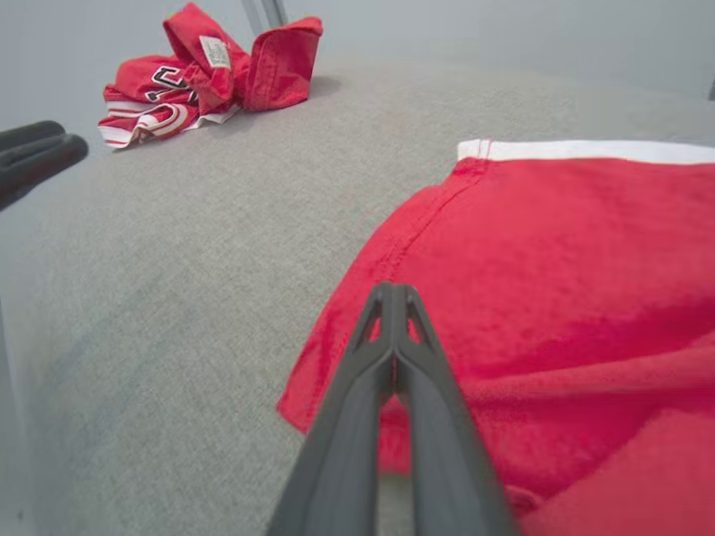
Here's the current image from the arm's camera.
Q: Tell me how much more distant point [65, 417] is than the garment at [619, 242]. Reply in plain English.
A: Behind the garment at [619, 242], at a greater camera distance, sits point [65, 417], by 3.2 in.
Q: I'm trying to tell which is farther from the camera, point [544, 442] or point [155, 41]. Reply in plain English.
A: Of point [544, 442] and point [155, 41], the more remote from the camera is point [155, 41].
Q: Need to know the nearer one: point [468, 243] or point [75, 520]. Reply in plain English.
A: From the camera's viewpoint, the closer of point [468, 243] and point [75, 520] is point [468, 243].
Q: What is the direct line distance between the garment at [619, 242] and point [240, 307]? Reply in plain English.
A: A straight line from the garment at [619, 242] to point [240, 307] would be 6.7 in long.
